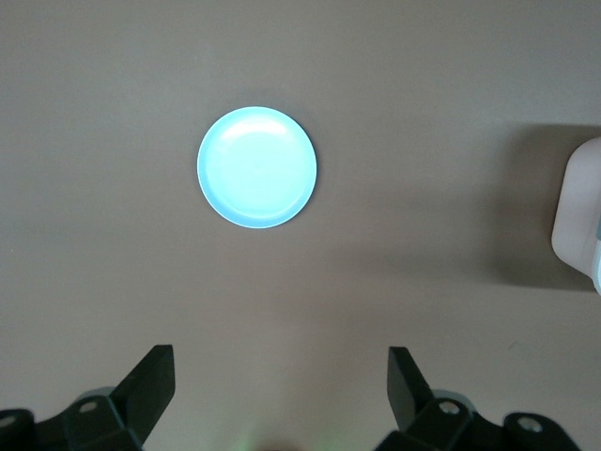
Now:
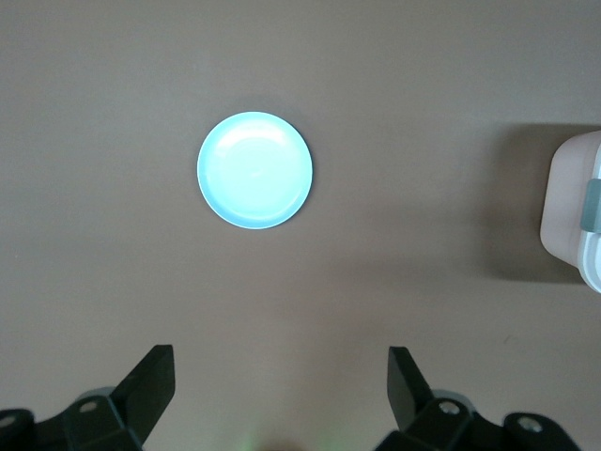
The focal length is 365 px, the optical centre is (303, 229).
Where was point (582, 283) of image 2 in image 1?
[594, 291]
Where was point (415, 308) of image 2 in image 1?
[419, 312]
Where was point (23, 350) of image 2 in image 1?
[21, 345]
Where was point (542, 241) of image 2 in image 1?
[553, 246]
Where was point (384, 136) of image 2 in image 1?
[392, 134]
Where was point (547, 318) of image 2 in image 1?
[554, 324]
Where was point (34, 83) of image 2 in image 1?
[28, 72]
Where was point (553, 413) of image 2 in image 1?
[556, 417]
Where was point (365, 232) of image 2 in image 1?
[370, 233]
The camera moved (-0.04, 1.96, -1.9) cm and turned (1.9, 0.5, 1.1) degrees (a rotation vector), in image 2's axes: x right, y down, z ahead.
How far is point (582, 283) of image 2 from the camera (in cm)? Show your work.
In image 1: (594, 291)
Lens distortion: small
With the camera's turn undone = (594, 291) rotated by (-1.9, -0.5, -1.1) degrees = (592, 297)
Disparity in y = 297 − 283 = 14 px
Pixels from centre = 297 − 229 = 68 px
Depth = (focal length × move down − pixels from centre × move ahead) / disparity = (365 × 1.96 − 68 × (-1.9)) / 14 = (715.4 − (-129.2)) / 14 = 844.6 / 14 = 60.3 cm
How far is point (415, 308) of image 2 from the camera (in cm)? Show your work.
In image 1: (419, 312)
Lens distortion: small
With the camera's turn undone = (419, 312) rotated by (-1.9, -0.5, -1.1) degrees = (418, 322)
Disparity in y = 322 − 308 = 14 px
Pixels from centre = 322 − 229 = 93 px
Depth = (focal length × move down − pixels from centre × move ahead) / disparity = (365 × 1.96 − 93 × (-1.9)) / 14 = (715.4 − (-176.7)) / 14 = 892.1 / 14 = 63.7 cm
